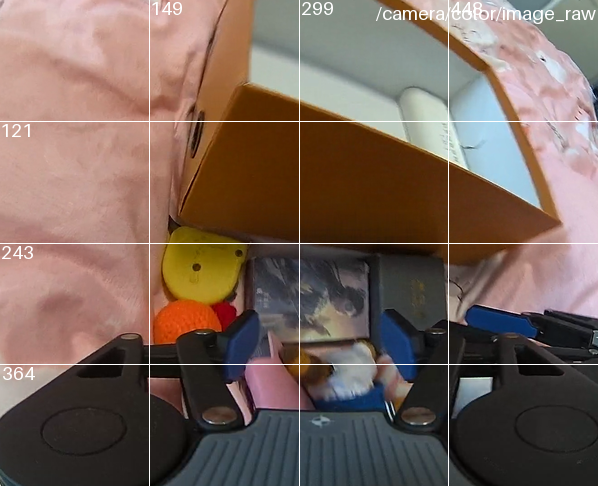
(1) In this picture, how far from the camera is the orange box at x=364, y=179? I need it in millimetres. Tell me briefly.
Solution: Somewhere near 169 millimeters.
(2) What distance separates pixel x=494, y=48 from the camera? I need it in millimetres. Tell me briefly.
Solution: The camera is 526 millimeters from pixel x=494, y=48.
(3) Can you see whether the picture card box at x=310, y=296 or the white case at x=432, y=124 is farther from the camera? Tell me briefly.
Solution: The white case, I'd say.
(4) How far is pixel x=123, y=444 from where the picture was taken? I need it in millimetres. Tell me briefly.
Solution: Depth: 49 millimeters.
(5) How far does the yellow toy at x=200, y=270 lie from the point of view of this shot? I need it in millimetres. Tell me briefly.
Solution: About 209 millimeters.
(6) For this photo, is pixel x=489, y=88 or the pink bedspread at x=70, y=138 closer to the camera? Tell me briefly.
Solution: The pink bedspread at x=70, y=138 is closer.
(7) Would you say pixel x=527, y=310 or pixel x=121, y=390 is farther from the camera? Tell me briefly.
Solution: Pixel x=527, y=310, it's more distant.
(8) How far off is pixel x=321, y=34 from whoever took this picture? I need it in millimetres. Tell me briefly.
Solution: Roughly 290 millimeters from the viewpoint.
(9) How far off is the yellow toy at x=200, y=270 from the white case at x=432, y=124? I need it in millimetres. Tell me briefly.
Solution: Best guess: 293 millimeters.
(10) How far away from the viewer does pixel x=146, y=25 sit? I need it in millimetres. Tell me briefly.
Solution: Estimated at 200 millimeters.
